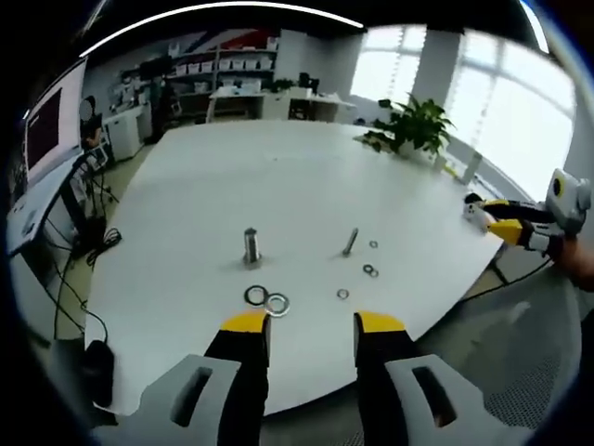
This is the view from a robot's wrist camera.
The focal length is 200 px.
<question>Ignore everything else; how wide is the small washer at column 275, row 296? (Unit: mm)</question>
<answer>Around 34 millimetres, I'd say.</answer>
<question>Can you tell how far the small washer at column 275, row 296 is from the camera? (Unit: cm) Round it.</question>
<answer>27 centimetres from the camera.</answer>
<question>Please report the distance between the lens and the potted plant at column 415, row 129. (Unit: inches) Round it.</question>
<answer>It's about 28 inches away.</answer>
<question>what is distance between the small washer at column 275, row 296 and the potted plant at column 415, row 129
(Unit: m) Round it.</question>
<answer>0.86 metres</answer>
